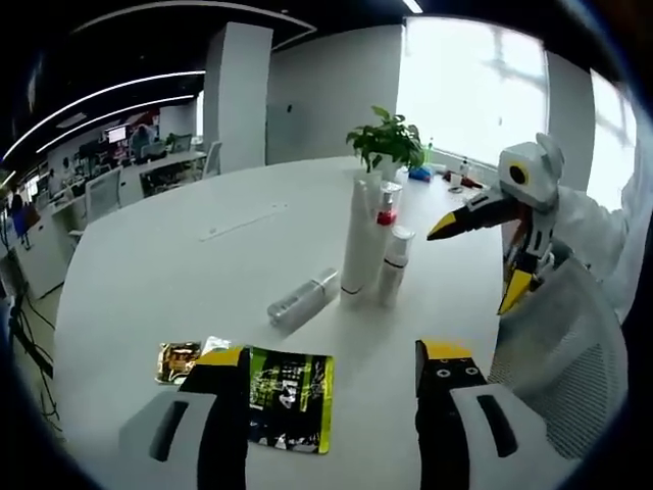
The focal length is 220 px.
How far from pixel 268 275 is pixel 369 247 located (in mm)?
186

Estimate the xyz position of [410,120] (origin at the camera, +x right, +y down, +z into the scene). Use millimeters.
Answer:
(954, -1477, 2138)

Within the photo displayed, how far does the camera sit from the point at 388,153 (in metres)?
0.917

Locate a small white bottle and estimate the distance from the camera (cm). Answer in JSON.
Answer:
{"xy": [394, 265], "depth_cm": 26.2}

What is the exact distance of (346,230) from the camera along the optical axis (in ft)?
1.685

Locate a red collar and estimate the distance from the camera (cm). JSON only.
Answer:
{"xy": [386, 218], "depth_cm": 27.1}

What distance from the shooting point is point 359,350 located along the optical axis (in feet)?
0.799

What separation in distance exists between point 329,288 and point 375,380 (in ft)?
0.494

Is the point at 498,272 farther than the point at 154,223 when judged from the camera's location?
No

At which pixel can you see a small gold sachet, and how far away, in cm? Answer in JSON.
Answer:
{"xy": [179, 360], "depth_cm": 19.2}

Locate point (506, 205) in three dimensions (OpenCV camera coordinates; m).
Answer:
(0.223, -0.050, 0.203)

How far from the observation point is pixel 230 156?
253.8cm

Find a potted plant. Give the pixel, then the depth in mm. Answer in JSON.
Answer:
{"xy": [388, 143], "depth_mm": 871}

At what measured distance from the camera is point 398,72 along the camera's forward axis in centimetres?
189.8

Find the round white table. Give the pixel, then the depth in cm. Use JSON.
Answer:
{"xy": [163, 276], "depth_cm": 31.9}

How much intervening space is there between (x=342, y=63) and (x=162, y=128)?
4.549m

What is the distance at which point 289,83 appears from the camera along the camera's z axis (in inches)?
111.00

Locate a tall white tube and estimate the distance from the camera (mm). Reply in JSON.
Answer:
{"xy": [364, 240], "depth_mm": 246}

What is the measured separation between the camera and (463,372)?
66mm

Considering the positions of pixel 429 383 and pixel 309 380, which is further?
pixel 309 380

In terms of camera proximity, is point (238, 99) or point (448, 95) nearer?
point (448, 95)

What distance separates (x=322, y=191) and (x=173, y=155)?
2.758 meters

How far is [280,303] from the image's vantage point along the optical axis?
0.266 metres
